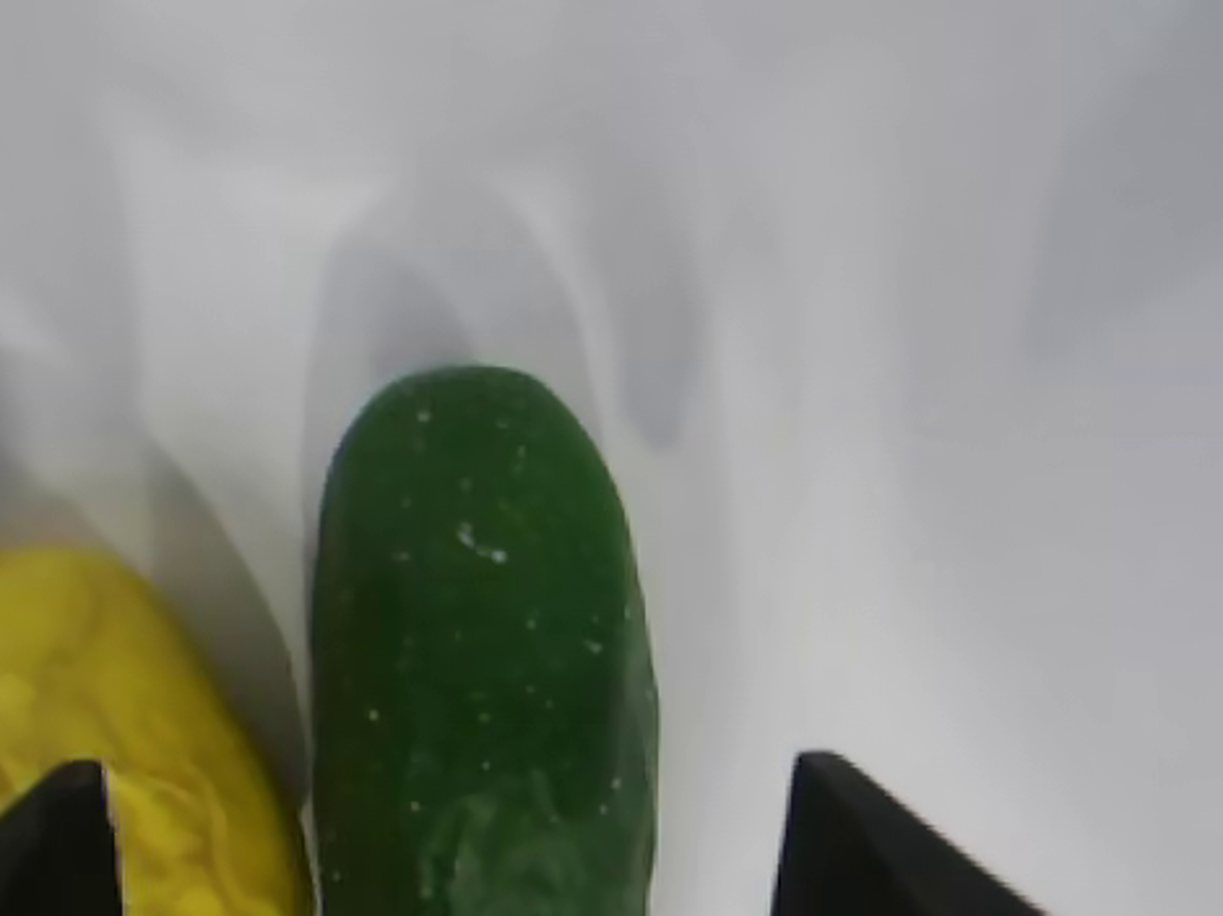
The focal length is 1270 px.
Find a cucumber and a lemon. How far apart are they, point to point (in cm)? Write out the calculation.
Cucumber: at (474, 834), depth ≈ 13.4 cm
Lemon: at (188, 883), depth ≈ 14.6 cm
Gap in the image plane ≈ 3.3 cm
Depth gap = 14.6 − 13.4 = 1.2 cm
Total distance = √(gap in the image plane² + depth gap²) = √(3.3² + 1.2²) = 3.5 cm
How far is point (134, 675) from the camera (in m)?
0.148
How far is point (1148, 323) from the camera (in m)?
0.157
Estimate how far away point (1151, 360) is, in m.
0.158
